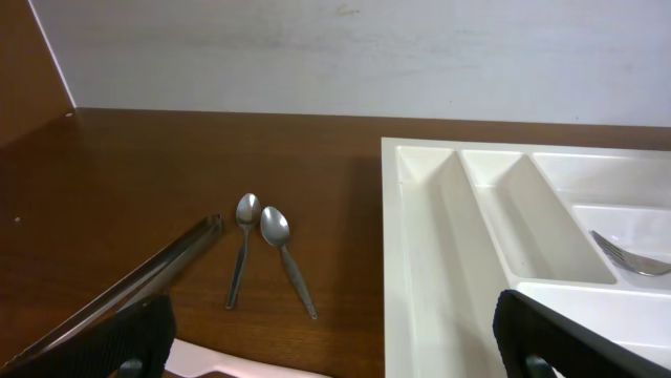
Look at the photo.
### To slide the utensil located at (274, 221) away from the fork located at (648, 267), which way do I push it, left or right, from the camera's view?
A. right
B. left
B

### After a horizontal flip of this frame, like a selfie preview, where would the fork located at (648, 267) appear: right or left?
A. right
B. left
B

